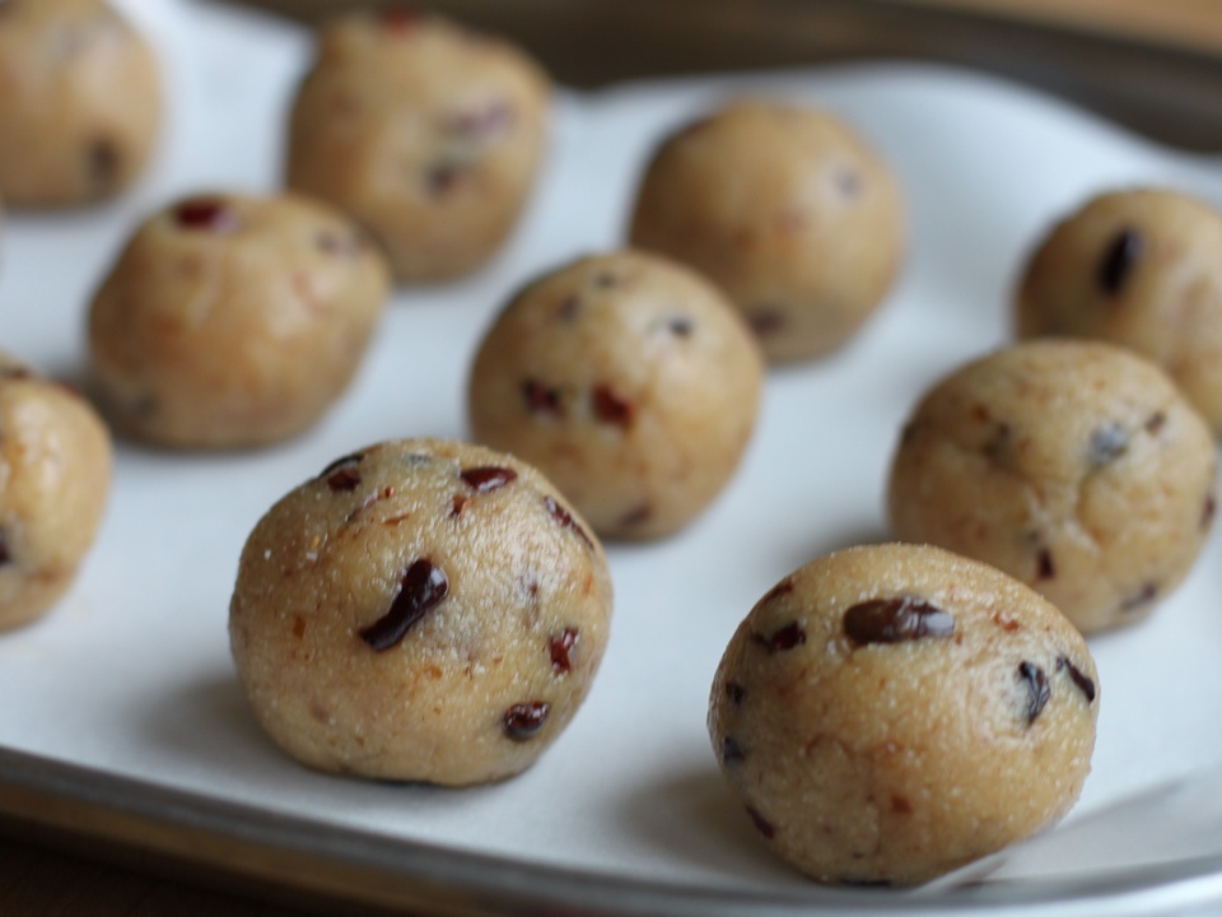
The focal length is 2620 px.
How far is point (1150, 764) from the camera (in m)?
0.258
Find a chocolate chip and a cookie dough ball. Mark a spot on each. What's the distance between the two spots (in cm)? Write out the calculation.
Chocolate chip: pixel (896, 620), depth ~ 23.6 cm
Cookie dough ball: pixel (903, 715), depth ~ 23.1 cm
Difference across the image ~ 0.8 cm
Depth difference = 23.6 - 23.1 = 0.5 cm
Total distance = sqrt(difference across the image**2 + depth difference**2) = sqrt(0.8**2 + 0.5**2) = 0.9 cm
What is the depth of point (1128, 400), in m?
0.276
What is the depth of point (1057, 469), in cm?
27.3
